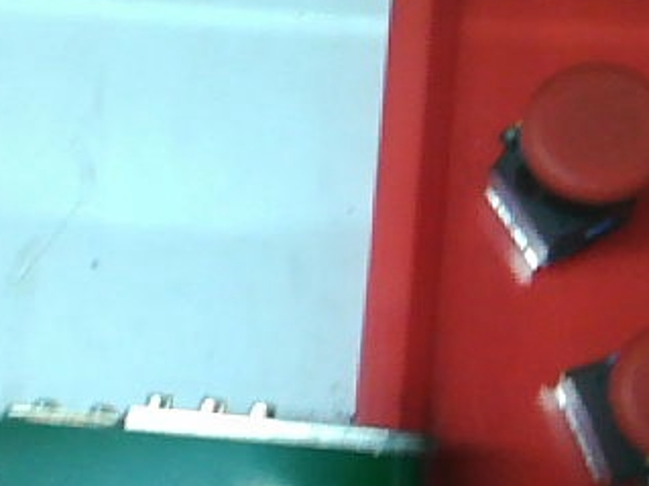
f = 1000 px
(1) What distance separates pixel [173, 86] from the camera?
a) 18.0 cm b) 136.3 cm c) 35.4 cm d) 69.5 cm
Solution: c
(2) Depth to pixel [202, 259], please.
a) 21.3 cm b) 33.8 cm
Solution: b
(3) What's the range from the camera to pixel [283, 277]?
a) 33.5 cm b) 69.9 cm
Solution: a
